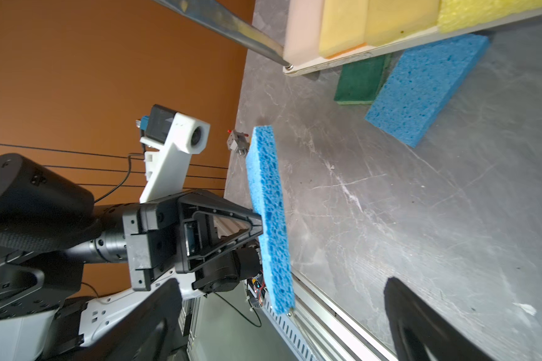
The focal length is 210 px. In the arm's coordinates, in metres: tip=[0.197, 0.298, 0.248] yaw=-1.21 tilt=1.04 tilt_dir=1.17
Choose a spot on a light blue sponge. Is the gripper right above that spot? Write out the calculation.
Light blue sponge: pixel (429, 72)
Where the gripper would land: (437, 239)
Gap right in the image: about 0.019 m (as if seen from straight overhead; perspective puts the point's pixel left of the landing spot)
Gap up in the image: about 0.182 m
Image right, in the arm's axes = (cos(yaw), sin(yaw)) = (cos(-1.21), sin(-1.21)) = (0.353, -0.936)
Image up, in the arm's axes = (-sin(yaw), cos(yaw)) = (0.936, 0.353)
Move = gap right * image right + gap up * image up = 0.019 * (0.353, -0.936) + 0.182 * (0.936, 0.353) = (0.177, 0.046) m
Goal = tip + move = (0.197, 0.298) + (0.177, 0.046) = (0.374, 0.344) m
Distance to move = sqrt(0.177^2 + 0.046^2) = 0.183 m
Lined up (within 0.02 m)? 0.183 >= 0.02, so no
